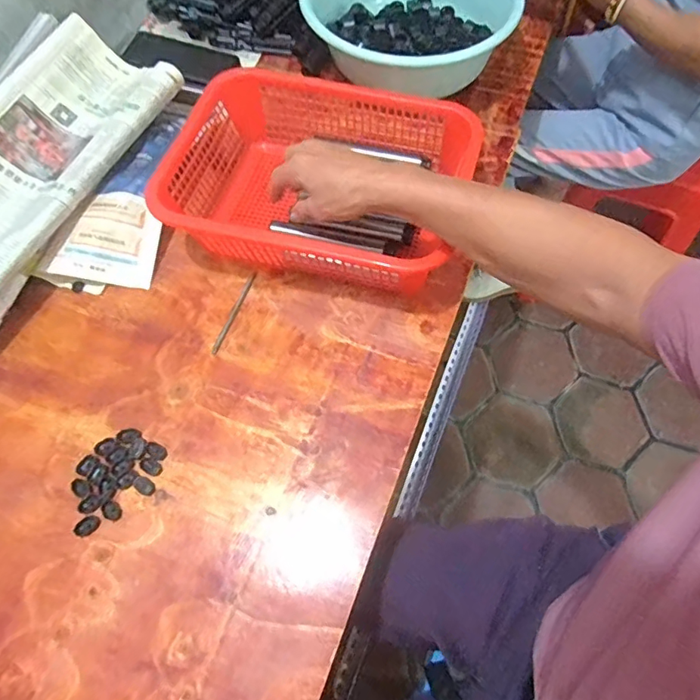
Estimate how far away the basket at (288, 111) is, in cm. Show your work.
Opposite edges: (144, 191), (449, 248)
Real size ≈ 37.3 cm
Size in pixels = √((449 - 144)² + (248 - 191)²) = 310 px
Focal length ≈ 480 px
Depth = focal length · real size / size in pixels = 480 · 37.3 / 310 = 57.8 cm
